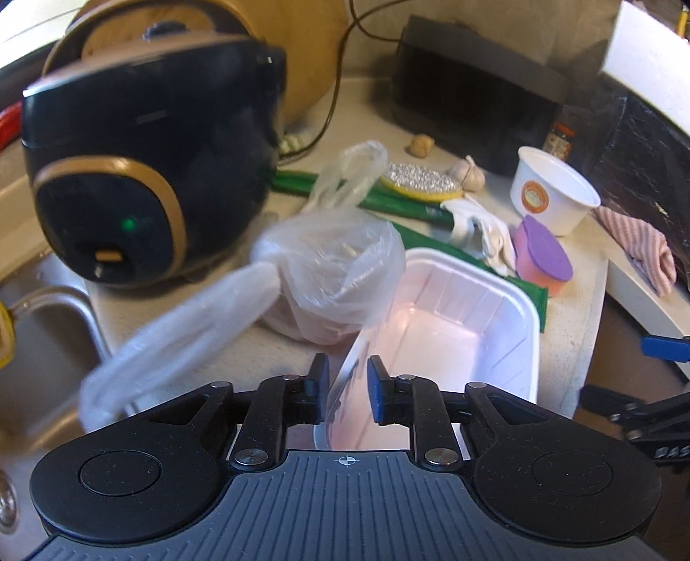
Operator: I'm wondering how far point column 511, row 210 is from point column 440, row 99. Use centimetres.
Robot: About 22.0 centimetres
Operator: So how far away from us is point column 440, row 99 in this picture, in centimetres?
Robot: About 45.6 centimetres
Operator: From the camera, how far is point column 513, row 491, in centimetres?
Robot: About 4.5 centimetres
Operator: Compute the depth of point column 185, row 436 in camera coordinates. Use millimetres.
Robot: About 62 millimetres
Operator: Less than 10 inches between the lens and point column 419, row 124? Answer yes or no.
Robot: No
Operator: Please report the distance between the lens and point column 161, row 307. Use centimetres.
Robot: About 22.7 centimetres
